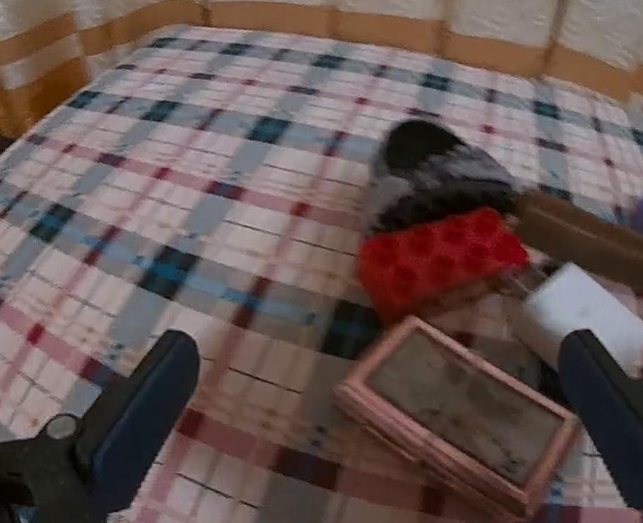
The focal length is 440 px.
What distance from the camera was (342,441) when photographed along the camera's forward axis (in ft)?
0.443

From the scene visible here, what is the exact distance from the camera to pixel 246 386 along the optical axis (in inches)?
5.83

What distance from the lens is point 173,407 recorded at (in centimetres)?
9.7

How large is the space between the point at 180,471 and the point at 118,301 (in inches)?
3.04

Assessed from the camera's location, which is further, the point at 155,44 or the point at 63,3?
the point at 63,3

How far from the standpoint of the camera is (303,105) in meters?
0.266

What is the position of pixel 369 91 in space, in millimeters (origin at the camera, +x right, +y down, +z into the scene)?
(31, -115, 278)

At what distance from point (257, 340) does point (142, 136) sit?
6.32 inches

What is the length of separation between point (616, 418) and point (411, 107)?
236mm

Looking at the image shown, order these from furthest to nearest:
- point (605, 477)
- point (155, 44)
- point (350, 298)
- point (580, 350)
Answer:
point (155, 44)
point (350, 298)
point (605, 477)
point (580, 350)

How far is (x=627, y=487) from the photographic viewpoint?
6.3cm

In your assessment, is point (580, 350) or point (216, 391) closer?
point (580, 350)

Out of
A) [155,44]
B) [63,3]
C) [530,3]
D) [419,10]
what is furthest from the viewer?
[63,3]

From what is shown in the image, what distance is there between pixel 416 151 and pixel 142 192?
0.460ft

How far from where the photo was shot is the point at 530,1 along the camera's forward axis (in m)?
0.255

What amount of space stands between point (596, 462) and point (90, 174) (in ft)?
0.921

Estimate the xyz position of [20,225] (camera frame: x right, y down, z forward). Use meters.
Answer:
(-0.167, -0.014, 0.197)

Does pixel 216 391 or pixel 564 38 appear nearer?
pixel 216 391

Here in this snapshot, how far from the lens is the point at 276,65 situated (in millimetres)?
308

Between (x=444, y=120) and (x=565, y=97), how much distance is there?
0.131 metres

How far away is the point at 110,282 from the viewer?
176 mm

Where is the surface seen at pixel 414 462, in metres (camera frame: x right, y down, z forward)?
(0.028, 0.067, 0.129)

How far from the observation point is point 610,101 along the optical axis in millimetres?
286
